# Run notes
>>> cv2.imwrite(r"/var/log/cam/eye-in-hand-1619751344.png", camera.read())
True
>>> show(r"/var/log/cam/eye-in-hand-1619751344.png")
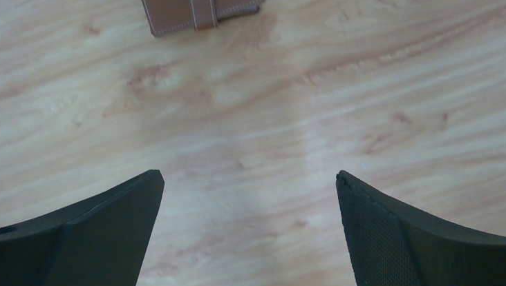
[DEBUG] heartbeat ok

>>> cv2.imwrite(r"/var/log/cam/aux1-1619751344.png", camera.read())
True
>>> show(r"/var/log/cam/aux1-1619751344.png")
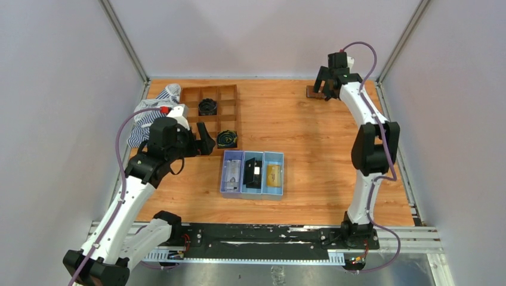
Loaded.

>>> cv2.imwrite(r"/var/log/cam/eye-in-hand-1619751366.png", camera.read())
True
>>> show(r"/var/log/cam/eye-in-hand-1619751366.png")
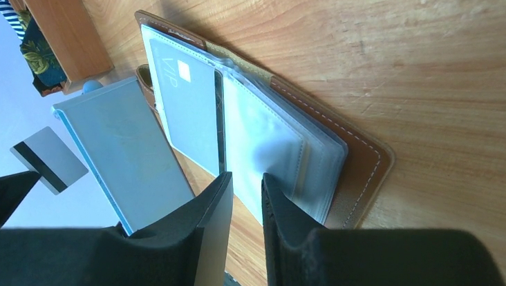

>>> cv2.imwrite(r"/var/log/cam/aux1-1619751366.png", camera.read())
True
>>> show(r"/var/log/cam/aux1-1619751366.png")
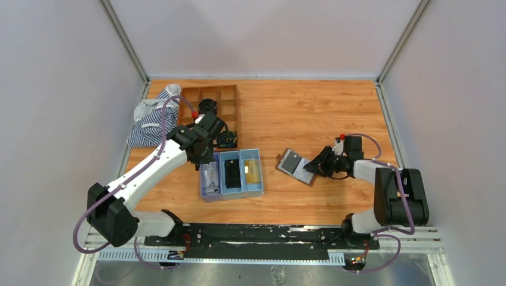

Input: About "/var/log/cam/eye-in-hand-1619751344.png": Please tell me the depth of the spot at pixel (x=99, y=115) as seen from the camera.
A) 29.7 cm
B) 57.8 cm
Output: A
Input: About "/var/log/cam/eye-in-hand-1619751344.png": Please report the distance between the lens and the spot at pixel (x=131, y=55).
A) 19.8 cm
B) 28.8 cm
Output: B
